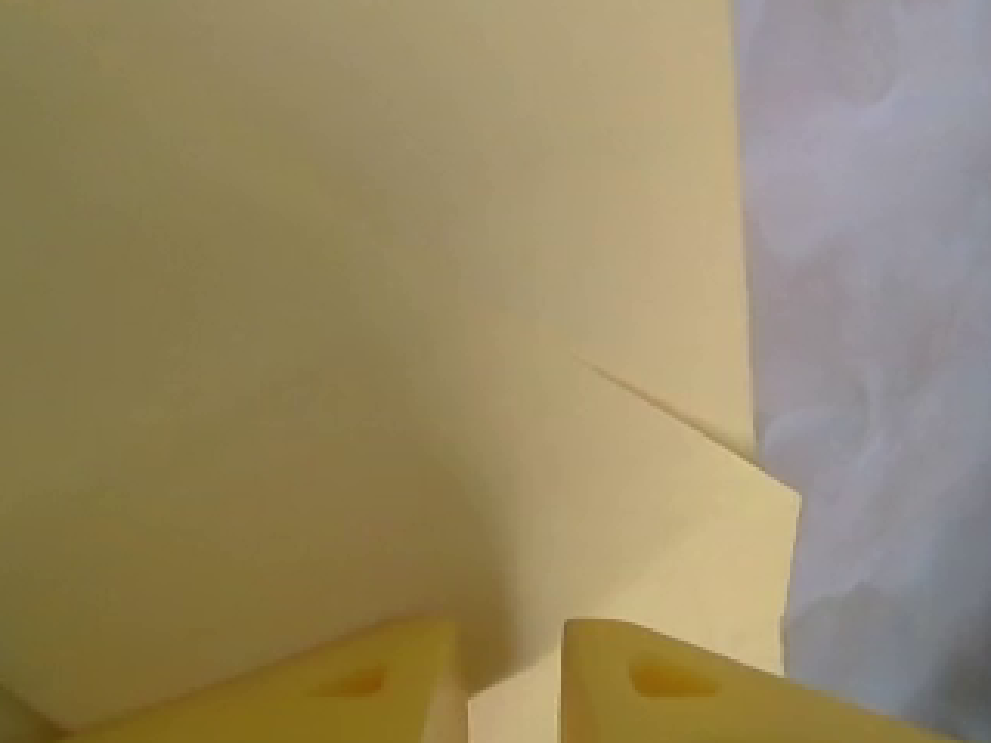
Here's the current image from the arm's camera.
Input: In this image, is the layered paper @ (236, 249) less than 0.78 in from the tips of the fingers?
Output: no
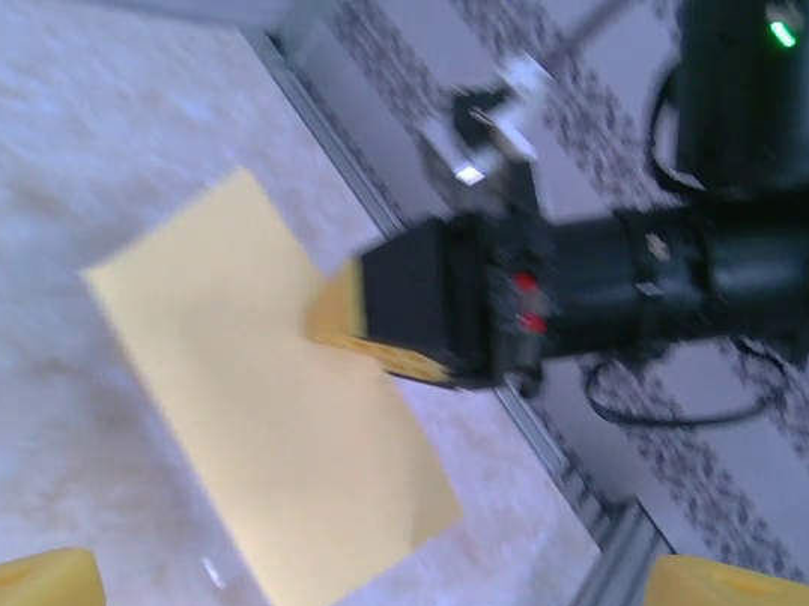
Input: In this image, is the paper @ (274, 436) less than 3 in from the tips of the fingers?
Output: no
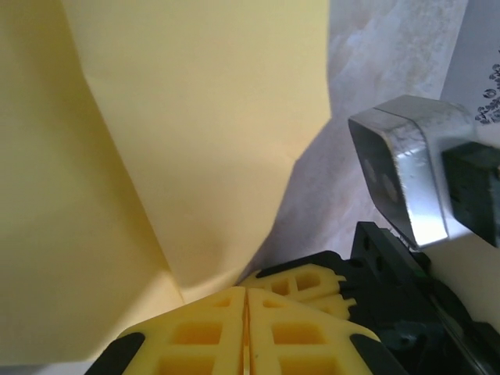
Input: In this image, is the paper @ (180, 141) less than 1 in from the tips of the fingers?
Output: no
